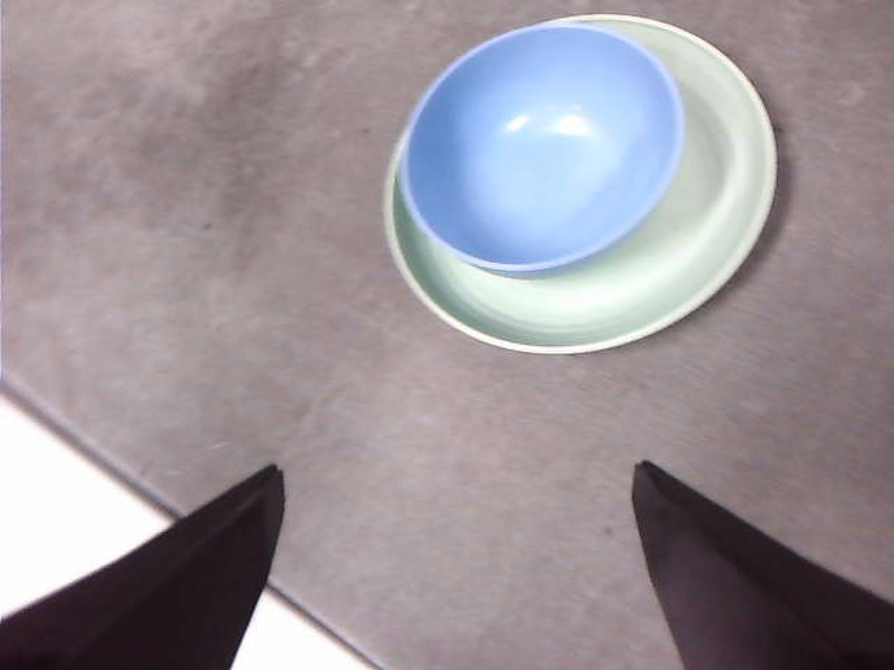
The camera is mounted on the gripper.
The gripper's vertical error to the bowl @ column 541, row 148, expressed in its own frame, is 3.9 cm up.
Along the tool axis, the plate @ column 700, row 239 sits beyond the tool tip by 21.8 cm.
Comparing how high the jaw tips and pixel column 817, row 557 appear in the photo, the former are higher.
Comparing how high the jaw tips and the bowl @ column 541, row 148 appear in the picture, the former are lower.
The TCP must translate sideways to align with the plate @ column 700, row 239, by 12.5 cm to the right.
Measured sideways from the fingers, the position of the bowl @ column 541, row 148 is 4.9 cm to the right.
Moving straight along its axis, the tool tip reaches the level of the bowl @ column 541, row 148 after 28.7 cm.
